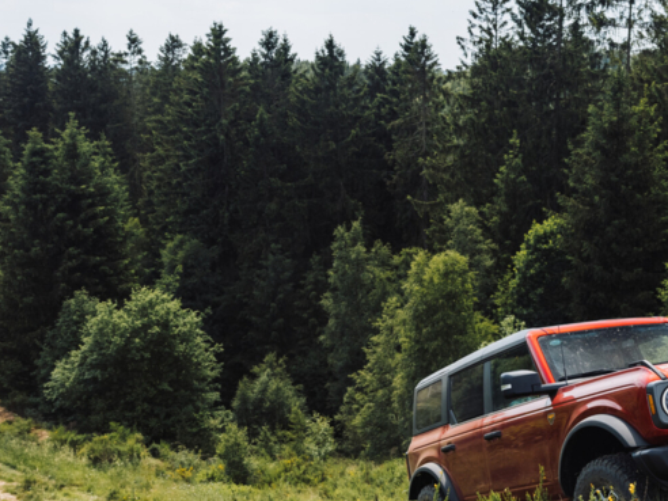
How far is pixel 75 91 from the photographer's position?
2706 inches

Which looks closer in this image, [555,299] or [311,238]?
[555,299]

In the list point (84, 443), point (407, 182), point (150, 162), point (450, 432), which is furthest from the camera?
point (150, 162)

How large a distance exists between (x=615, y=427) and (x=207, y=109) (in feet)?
175

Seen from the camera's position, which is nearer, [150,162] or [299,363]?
[299,363]

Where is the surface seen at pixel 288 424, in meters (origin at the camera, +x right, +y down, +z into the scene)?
(-2.59, 9.85, 35.41)

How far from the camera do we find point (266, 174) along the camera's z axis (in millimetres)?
53249

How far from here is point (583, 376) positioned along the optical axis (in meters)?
5.83

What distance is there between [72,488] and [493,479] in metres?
16.5

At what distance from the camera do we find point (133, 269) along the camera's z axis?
42664 mm

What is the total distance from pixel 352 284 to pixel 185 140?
74.4 feet

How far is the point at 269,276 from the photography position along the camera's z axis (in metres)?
48.6

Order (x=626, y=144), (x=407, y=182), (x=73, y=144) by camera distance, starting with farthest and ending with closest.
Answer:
(x=407, y=182) → (x=73, y=144) → (x=626, y=144)

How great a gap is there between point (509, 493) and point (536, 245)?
31.7 metres

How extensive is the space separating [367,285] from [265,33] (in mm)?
30240

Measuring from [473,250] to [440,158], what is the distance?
35.4ft

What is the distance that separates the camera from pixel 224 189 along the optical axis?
53709mm

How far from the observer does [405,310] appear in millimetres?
31490

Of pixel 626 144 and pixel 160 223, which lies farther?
pixel 160 223

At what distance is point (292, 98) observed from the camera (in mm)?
53501

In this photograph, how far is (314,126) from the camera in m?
53.5

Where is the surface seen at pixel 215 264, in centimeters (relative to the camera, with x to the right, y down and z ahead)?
(-994, 114, 5212)

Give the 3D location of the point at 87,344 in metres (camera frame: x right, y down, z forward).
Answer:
(-11.41, 4.33, 28.45)
